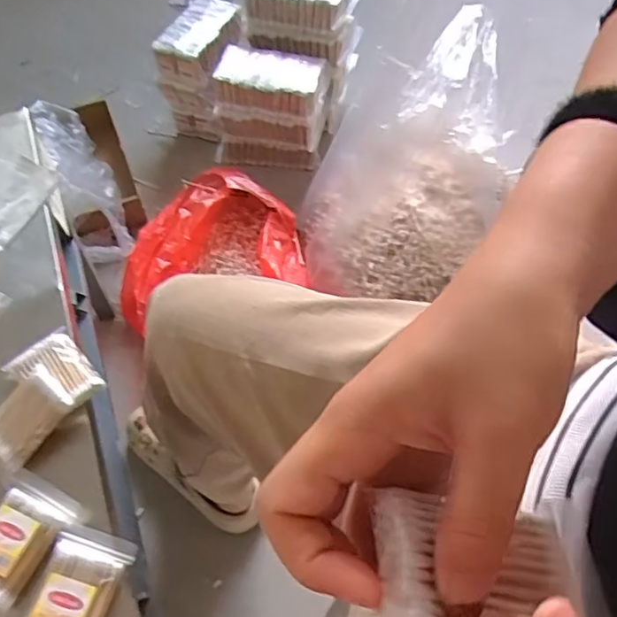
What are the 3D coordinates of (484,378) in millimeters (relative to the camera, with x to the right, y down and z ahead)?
(54, 21, 183)

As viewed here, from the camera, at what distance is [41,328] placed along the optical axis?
596 mm

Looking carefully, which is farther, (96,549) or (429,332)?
(96,549)

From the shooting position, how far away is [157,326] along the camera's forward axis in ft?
1.74

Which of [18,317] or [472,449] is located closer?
[472,449]

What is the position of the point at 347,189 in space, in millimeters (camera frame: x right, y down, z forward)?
(72, -221, 1094)

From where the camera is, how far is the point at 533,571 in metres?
0.21

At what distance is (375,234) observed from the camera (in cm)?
97.8

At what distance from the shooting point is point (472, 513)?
0.18 metres

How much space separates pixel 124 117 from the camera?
1.37m

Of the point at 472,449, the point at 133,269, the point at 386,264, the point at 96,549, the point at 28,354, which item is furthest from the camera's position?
the point at 133,269

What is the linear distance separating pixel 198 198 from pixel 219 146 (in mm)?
206

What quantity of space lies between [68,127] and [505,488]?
1.16 m

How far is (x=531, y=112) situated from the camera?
152.3 centimetres

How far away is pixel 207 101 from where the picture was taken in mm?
1194

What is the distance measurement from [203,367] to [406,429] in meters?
0.34

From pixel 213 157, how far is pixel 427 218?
0.53 metres

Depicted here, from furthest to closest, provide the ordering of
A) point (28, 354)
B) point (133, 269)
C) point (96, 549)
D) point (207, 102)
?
point (207, 102), point (133, 269), point (28, 354), point (96, 549)

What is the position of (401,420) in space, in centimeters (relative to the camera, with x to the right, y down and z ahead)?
(3.0, 3.6, 19.3)

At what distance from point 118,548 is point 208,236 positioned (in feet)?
2.46

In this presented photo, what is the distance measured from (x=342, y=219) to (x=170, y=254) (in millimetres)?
308

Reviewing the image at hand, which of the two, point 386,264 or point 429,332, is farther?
point 386,264

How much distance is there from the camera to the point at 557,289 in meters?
0.19
